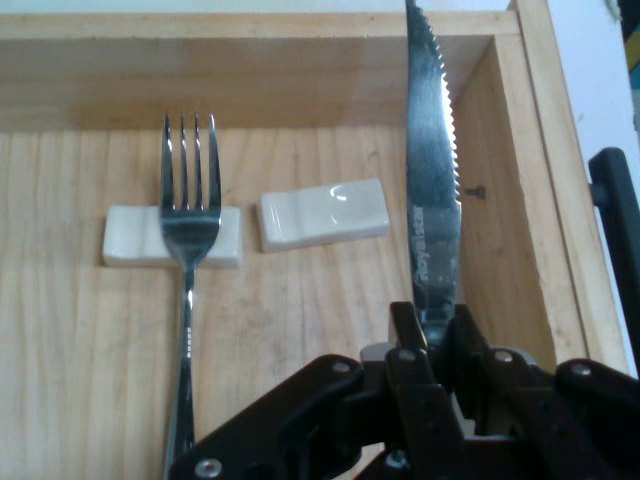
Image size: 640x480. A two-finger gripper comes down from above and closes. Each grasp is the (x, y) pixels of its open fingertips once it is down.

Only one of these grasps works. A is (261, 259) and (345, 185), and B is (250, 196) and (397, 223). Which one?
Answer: B

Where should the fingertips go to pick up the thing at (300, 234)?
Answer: [[313, 177], [330, 261]]

